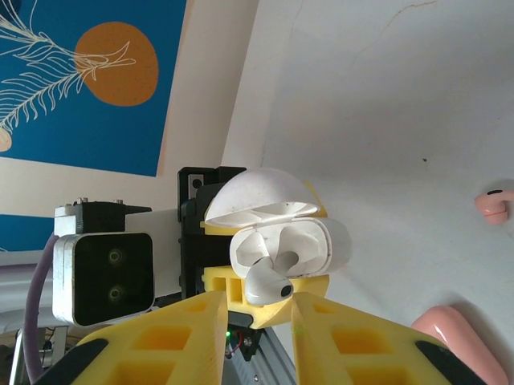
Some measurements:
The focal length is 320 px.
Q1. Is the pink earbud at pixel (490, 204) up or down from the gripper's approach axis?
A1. Down

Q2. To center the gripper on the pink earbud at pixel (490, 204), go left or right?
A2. Right

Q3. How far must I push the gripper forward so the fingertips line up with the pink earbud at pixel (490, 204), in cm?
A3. Around 10.8 cm

